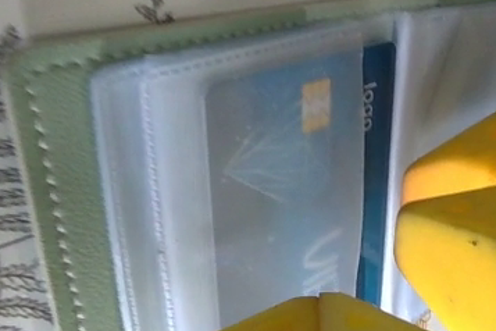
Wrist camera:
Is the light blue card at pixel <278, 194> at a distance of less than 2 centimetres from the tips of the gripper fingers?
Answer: no
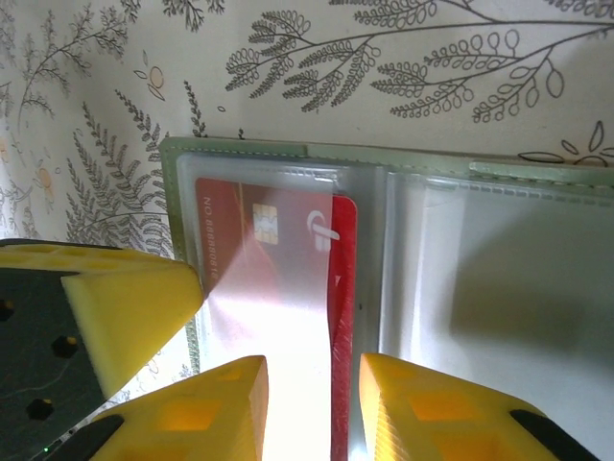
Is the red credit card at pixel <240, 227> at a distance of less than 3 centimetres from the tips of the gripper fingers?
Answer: no
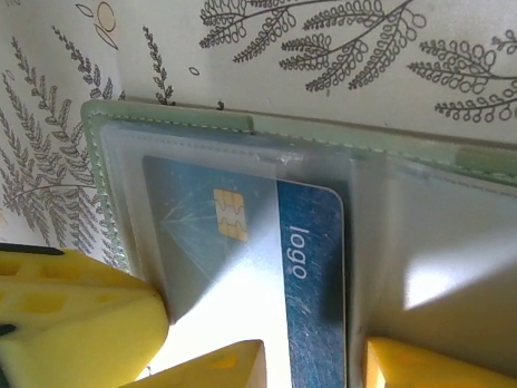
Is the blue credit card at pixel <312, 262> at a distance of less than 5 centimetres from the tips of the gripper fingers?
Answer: yes
